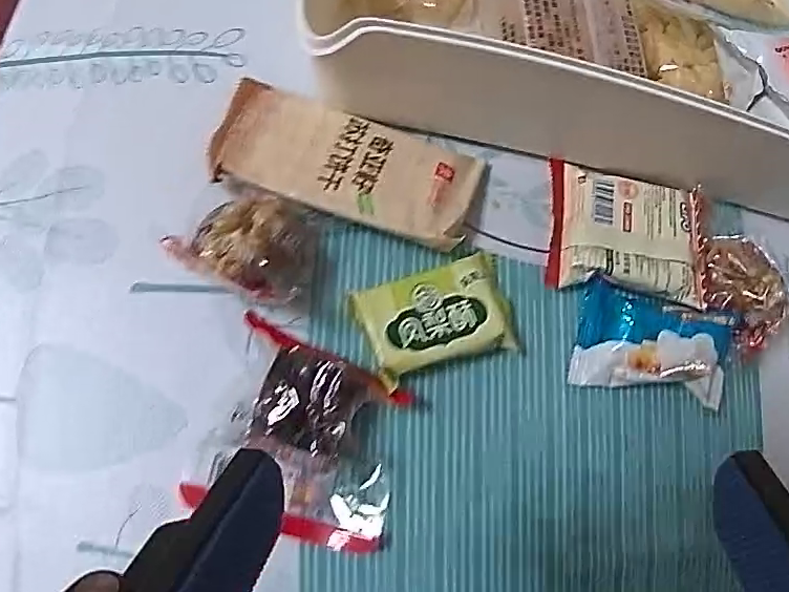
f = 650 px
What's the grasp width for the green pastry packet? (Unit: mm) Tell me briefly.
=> About 40 mm, judging by the image.
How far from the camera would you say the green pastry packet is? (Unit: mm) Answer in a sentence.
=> The depth is 278 mm.
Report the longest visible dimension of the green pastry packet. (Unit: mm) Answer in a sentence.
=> It comes to about 62 mm.
